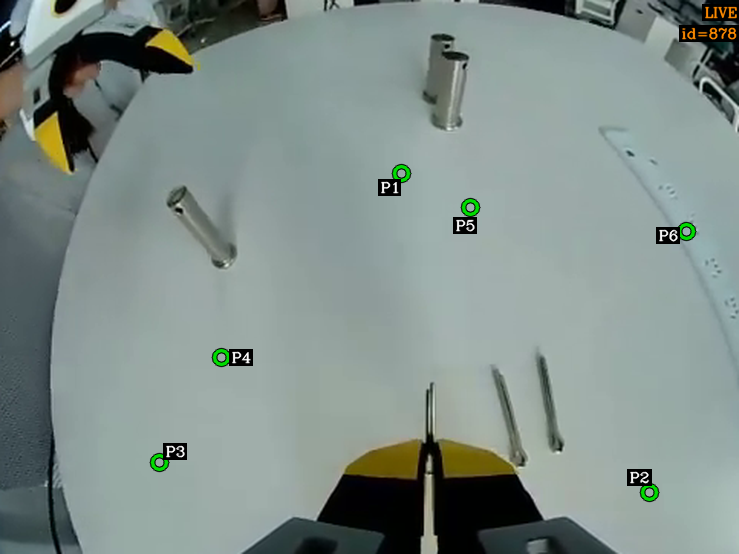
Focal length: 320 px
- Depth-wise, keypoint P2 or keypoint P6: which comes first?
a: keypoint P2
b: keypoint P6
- a
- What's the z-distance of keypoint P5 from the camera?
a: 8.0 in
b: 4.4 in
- a
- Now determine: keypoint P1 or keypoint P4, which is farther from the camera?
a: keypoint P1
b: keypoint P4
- a
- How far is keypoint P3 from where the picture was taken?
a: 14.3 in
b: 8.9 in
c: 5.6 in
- c
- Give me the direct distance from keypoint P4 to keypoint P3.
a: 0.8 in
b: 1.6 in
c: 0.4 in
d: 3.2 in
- d
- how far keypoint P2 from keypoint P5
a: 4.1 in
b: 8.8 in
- b
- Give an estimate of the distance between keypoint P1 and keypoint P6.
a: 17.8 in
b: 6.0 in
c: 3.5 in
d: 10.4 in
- d
